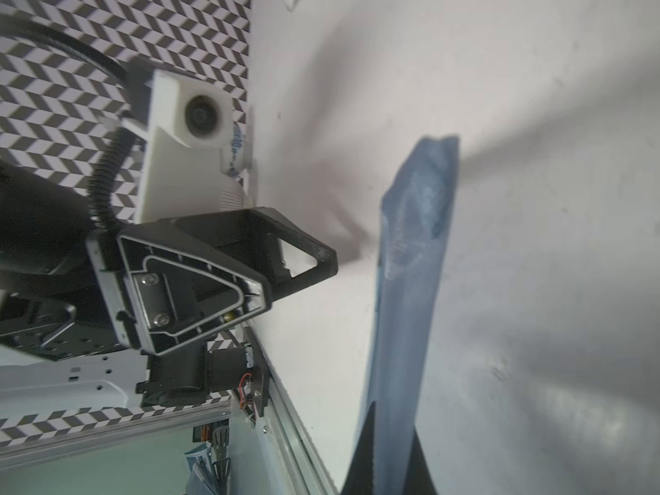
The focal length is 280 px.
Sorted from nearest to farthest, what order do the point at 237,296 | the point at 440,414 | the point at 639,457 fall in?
the point at 639,457 < the point at 440,414 < the point at 237,296

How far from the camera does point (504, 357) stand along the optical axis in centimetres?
8.6

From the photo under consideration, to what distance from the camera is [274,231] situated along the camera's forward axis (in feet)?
0.631

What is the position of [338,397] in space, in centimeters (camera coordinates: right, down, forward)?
(0.8, 10.1, 19.6)

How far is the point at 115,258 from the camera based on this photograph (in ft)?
0.545

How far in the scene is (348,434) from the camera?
7.15 inches

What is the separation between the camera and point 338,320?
20.2 cm

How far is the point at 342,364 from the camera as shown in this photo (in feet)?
0.639

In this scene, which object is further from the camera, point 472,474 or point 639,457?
point 472,474

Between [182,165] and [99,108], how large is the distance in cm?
56.4

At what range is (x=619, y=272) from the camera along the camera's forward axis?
0.195ft

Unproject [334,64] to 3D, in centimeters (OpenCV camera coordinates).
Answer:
(0.6, -14.1, 23.5)

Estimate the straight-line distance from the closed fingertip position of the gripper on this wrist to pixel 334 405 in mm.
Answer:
124

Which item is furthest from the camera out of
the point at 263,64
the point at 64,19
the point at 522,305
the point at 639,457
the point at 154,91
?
the point at 64,19

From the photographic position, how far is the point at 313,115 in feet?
0.891

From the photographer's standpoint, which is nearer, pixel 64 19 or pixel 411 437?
pixel 411 437

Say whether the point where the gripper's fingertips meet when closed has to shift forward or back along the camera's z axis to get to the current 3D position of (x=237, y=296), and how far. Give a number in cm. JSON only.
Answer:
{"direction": "forward", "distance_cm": 5.2}

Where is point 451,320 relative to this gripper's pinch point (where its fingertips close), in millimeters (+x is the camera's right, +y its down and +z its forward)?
(32, -26, 18)

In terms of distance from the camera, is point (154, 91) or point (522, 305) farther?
point (154, 91)

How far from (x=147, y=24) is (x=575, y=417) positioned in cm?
81.9

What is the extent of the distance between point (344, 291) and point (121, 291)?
12.6 cm

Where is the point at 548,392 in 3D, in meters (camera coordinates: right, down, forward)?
(0.066, 0.041, 0.073)

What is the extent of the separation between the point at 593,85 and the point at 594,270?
48 mm

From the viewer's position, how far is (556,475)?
0.227 feet

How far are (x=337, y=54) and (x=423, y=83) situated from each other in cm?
12.7

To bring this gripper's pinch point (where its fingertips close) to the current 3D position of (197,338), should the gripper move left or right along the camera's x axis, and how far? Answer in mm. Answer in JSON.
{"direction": "left", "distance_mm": 89}
